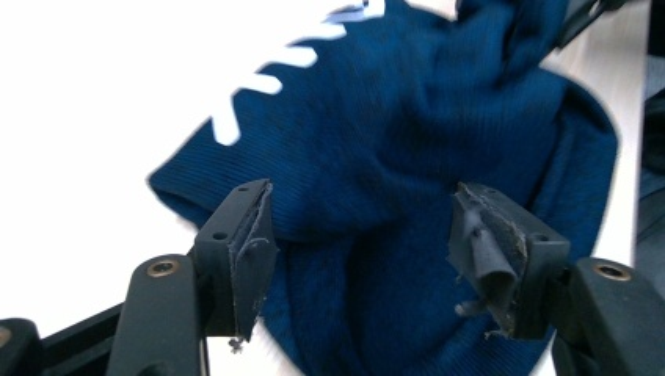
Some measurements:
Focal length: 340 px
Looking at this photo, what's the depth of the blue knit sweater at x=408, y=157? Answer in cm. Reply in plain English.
The z-distance from the camera to the blue knit sweater at x=408, y=157 is 16.6 centimeters.
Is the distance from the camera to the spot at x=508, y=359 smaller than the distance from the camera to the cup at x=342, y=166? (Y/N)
I can't tell, because I don't see any cup.
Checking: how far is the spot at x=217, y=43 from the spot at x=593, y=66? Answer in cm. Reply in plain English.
The 3D distance between the spot at x=217, y=43 and the spot at x=593, y=66 comes to 27.4 centimeters.
